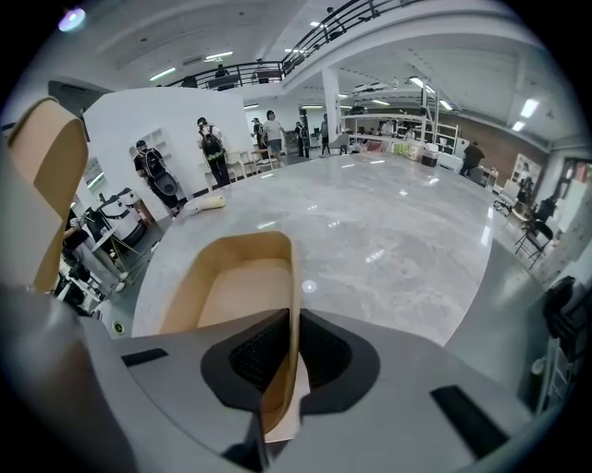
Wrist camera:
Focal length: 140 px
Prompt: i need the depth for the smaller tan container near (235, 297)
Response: 13.3cm

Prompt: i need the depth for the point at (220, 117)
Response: 230.7cm

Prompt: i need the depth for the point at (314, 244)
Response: 19.1cm

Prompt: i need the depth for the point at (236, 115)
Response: 240.9cm

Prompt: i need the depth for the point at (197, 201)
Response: 34.1cm

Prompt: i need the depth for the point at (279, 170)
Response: 54.1cm

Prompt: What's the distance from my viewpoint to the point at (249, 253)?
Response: 15.1cm

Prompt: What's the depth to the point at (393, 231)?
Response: 18.2cm

